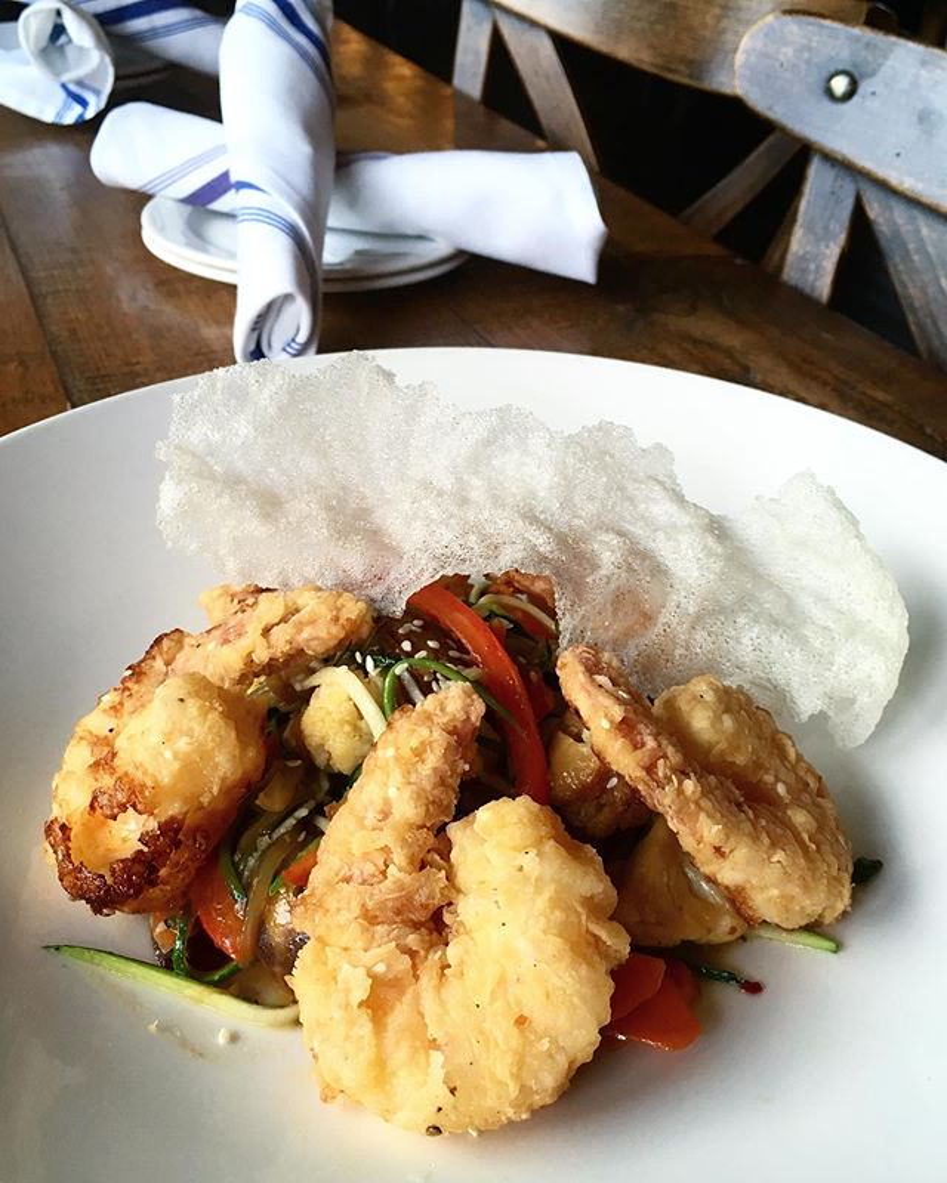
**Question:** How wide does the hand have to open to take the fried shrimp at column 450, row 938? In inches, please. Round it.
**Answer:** It measures about 2 inches.

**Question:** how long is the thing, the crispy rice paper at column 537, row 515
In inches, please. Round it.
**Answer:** I'd guess 7 inches.

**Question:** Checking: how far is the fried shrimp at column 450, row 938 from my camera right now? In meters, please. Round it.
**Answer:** Looks like 0.35 meters.

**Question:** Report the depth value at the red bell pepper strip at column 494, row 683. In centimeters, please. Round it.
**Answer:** Around 40 centimeters.

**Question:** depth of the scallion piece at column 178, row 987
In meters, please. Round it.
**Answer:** Depth: 0.37 meters.

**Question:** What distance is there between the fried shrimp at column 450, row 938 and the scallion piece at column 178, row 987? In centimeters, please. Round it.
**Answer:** Roughly 6 centimeters in a straight line.

